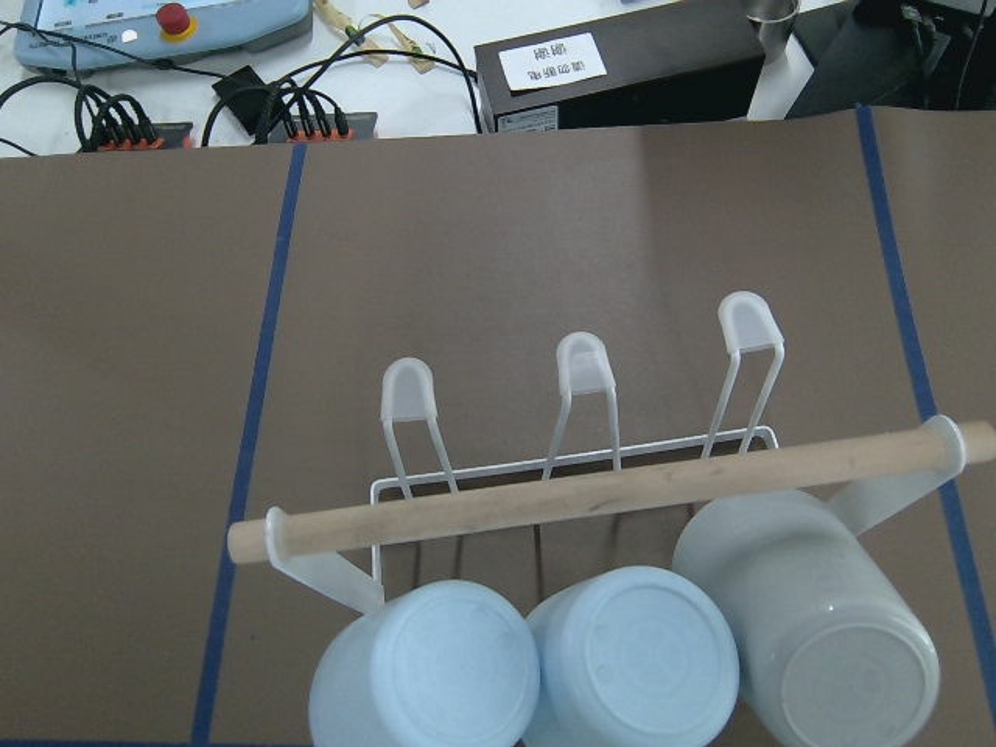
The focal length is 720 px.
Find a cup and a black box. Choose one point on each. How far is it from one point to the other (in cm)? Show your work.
Cup: at (838, 660), depth ≈ 21.6 cm
Black box: at (682, 61), depth ≈ 58.4 cm
Difference across the image ≈ 34.2 cm
Depth difference = 58.4 − 21.6 = 36.8 cm
Straight-line distance = √(difference across the image² + depth difference²) = √(34.2² + 36.8²) = 50.2 cm
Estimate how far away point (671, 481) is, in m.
0.23
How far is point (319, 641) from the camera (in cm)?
38.6
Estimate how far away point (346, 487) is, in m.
0.42
